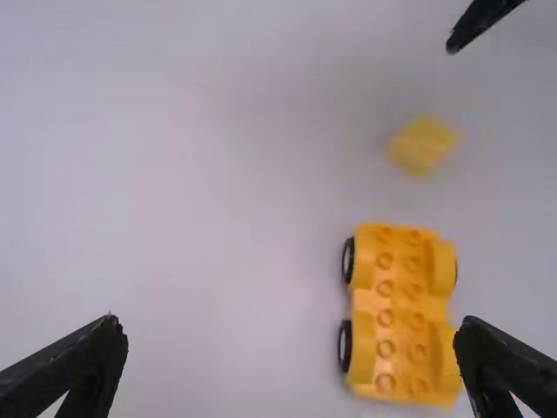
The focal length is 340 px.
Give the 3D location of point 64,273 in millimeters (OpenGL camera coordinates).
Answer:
(-139, -39, -211)

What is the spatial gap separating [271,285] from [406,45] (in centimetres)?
25.8

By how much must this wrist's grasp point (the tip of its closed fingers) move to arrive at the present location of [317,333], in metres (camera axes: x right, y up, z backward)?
(0.018, -0.036, -0.102)

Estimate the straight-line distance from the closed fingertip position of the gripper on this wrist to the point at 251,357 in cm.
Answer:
10.8

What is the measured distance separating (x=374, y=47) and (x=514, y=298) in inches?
9.44

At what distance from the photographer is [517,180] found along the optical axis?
24.8 centimetres

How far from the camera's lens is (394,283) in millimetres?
185

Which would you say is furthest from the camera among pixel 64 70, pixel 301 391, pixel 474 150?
pixel 64 70

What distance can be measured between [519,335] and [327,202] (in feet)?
0.459

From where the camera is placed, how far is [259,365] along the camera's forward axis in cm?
18.9

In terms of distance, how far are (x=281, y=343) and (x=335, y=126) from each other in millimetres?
167

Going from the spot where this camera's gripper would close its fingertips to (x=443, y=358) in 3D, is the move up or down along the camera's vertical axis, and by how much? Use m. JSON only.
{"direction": "down", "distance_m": 0.036}

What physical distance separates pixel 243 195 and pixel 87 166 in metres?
0.119

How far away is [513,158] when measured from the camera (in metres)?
0.257

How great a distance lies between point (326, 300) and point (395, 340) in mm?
47

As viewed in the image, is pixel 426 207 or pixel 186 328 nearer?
pixel 186 328

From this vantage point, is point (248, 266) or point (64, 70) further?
point (64, 70)

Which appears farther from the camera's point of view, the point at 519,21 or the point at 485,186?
the point at 519,21

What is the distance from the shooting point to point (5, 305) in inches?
7.95

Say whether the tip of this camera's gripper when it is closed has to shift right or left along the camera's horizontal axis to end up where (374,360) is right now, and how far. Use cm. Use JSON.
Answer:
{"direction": "right", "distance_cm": 4.3}

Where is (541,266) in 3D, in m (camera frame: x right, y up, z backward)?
(0.165, -0.035, -0.217)

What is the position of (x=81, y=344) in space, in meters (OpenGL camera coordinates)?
(-0.046, -0.030, -0.076)

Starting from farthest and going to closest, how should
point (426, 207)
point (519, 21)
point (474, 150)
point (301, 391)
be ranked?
1. point (519, 21)
2. point (474, 150)
3. point (426, 207)
4. point (301, 391)

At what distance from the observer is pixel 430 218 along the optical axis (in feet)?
0.763

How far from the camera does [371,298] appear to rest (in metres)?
0.184

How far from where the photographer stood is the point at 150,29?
32.3 cm

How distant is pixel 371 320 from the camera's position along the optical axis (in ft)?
0.577
